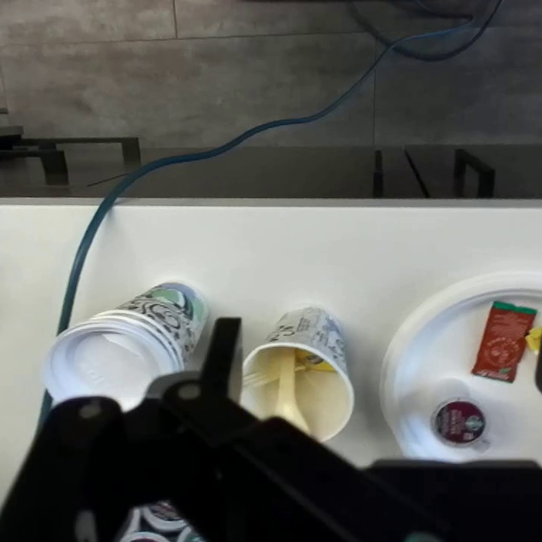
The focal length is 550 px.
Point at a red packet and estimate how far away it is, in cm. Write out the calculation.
Location: (505, 342)
Edges: (493, 378), (515, 306)
Apparent size = sqrt((515 - 493)^2 + (378 - 306)^2) = 75 px
Actual size ≈ 6.7 cm
Depth = focal length * actual size / apparent size = 550 * 6.7 / 75 = 49.1 cm
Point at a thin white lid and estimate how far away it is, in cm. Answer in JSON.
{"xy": [114, 365], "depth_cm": 40.1}
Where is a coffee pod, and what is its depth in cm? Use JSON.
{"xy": [461, 421], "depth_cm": 45.5}
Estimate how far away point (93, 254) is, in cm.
52.4
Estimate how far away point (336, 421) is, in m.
0.41
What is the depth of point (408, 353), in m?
0.48
